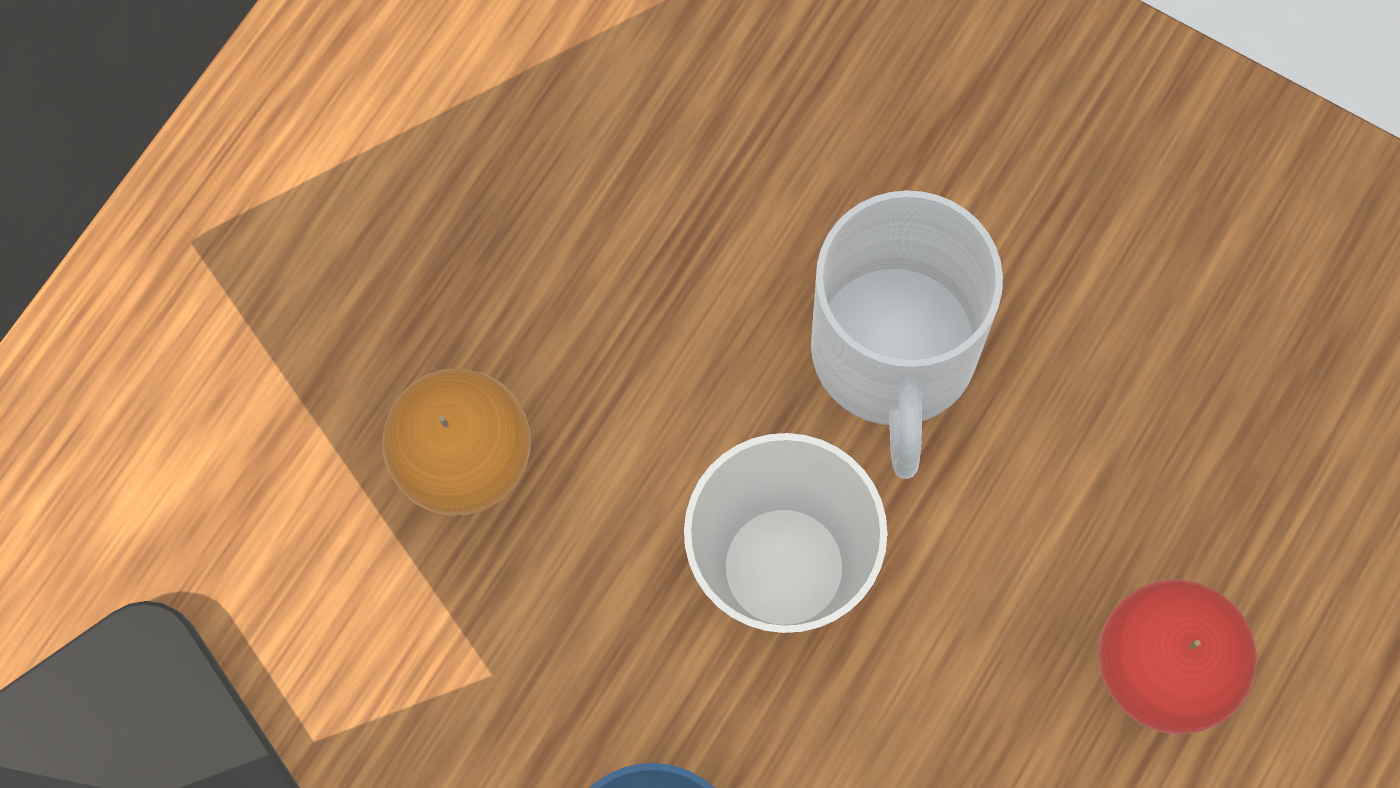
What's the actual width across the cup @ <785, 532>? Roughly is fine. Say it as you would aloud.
eighty-four millimetres

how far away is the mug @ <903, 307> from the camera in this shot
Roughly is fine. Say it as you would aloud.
eight hundred ninety-seven millimetres

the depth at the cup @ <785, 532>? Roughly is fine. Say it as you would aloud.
eight hundred seventy millimetres

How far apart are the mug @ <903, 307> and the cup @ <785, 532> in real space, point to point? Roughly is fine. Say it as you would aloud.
one hundred twenty-two millimetres

